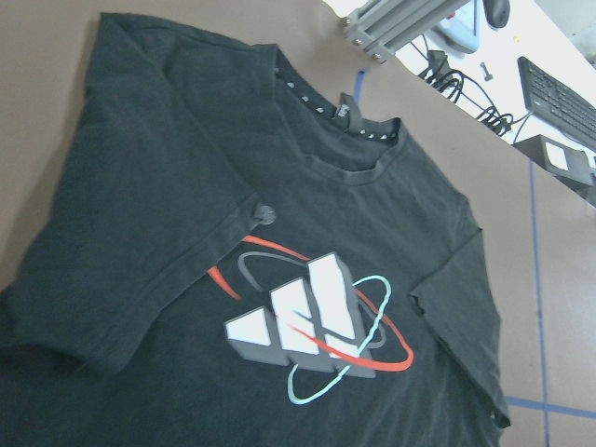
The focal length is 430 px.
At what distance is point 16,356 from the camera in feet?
0.837

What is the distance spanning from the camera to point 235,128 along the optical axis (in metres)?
0.358

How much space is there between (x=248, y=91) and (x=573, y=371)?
53.4 centimetres

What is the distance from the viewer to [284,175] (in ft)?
1.233

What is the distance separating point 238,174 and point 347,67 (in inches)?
6.98

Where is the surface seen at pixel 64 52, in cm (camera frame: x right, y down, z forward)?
(-16.1, -12.0, 29.8)

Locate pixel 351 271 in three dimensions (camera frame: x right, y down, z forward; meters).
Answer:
(0.048, 0.041, 0.393)

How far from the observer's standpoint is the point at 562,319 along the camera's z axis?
1.849 feet

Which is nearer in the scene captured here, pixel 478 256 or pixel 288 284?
pixel 288 284

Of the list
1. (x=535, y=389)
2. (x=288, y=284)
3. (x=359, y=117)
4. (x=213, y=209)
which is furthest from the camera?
(x=535, y=389)

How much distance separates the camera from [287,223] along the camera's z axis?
368 millimetres

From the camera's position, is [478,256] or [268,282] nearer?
[268,282]

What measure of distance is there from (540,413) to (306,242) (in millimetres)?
368

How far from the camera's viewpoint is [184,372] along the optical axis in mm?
296

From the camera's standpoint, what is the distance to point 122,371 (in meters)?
0.280

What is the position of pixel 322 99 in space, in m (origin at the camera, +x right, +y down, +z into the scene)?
(0.023, -0.121, 0.412)

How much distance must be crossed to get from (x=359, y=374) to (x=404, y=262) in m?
0.120

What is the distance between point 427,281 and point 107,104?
33.1 centimetres

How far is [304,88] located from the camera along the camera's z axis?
0.403 meters

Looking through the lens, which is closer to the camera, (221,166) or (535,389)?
(221,166)

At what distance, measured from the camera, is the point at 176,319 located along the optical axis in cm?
30.2

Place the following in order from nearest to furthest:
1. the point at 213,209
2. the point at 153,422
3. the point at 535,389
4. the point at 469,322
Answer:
1. the point at 153,422
2. the point at 213,209
3. the point at 469,322
4. the point at 535,389

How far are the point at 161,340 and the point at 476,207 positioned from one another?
38.4 cm
